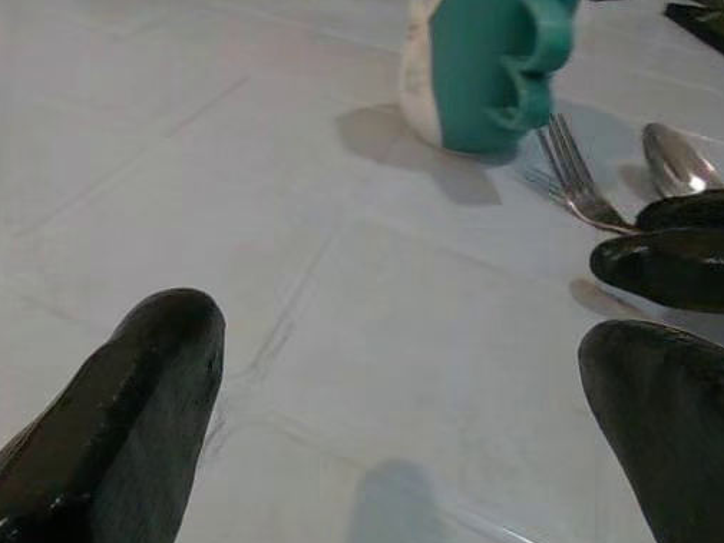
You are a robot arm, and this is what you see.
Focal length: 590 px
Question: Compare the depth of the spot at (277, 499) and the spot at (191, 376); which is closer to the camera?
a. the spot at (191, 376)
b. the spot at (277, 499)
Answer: a

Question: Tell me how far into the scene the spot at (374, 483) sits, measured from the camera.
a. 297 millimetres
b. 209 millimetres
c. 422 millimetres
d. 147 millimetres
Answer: d

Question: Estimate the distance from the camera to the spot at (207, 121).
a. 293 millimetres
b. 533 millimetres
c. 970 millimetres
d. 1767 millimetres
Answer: a

